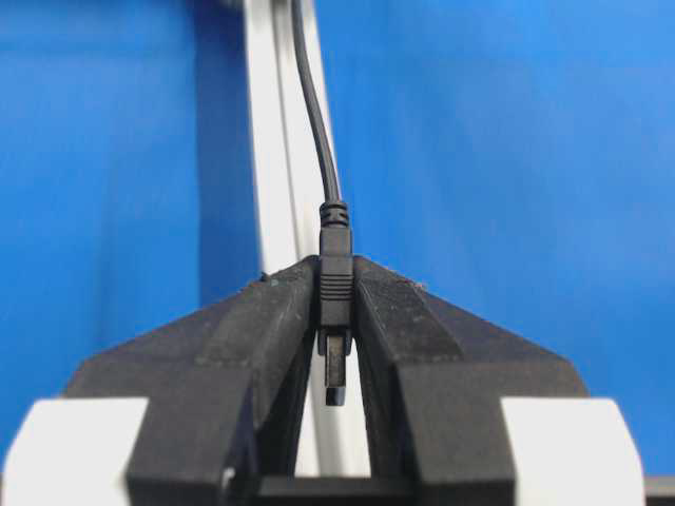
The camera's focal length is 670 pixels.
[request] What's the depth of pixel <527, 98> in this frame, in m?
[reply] around 0.318 m
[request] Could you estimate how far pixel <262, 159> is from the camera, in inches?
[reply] around 9.8 in
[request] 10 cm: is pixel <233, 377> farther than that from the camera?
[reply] no
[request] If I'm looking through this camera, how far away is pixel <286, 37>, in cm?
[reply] around 29.0 cm
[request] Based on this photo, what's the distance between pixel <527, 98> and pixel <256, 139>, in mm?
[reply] around 140 mm
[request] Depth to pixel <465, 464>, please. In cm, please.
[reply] around 6.2 cm
